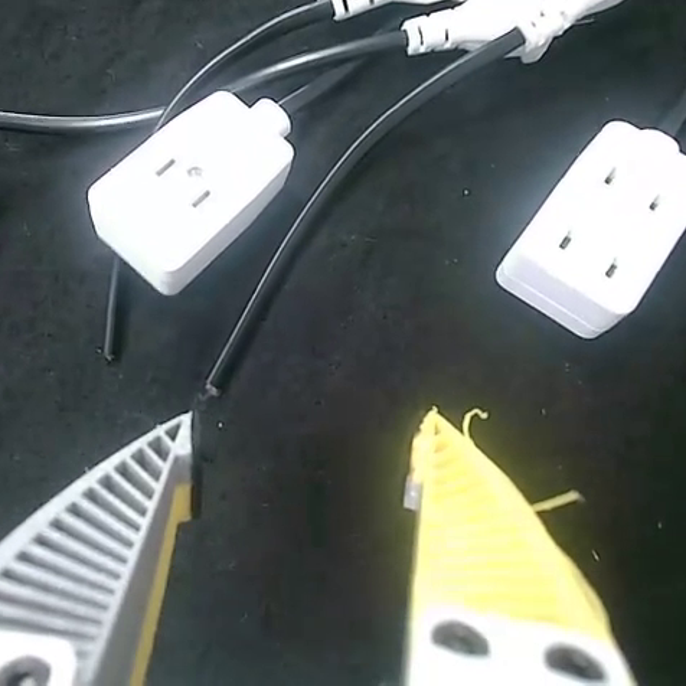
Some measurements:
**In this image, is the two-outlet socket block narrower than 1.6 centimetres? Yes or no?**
No

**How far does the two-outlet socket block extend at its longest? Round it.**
5 centimetres

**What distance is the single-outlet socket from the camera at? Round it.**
16 centimetres

